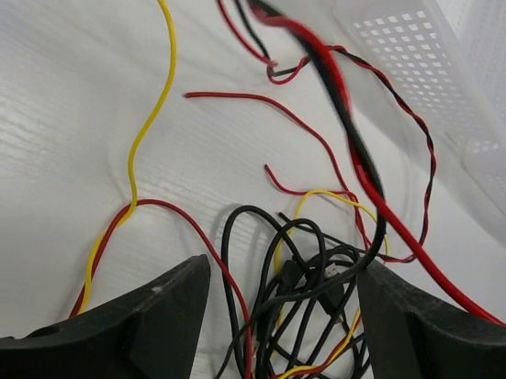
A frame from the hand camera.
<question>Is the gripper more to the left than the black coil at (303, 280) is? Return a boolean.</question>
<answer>true</answer>
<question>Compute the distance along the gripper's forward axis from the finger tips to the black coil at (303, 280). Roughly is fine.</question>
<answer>0.08 meters</answer>
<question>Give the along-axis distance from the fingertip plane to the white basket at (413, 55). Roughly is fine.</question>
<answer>0.21 meters</answer>
